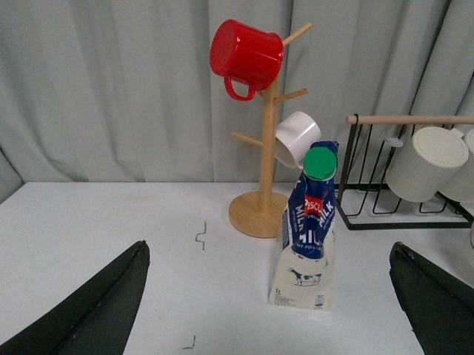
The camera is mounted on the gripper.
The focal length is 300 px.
In a list sorted by decreasing x-coordinate, would an object exactly at the image centre come after or before the green cap at [320, 164]?
Answer:
after
In a nearest-first ordering of the cup and the green cap at [320, 164] by distance from the camera, would placing the green cap at [320, 164] second be wrong or correct?
Answer:
wrong
Is the claim 'the green cap at [320, 164] is nearer the camera than the cup' false?
Answer:
no
Relative to the cup, does the gripper go away from or toward it when sliding slightly right in the camera's view?
Answer:
toward
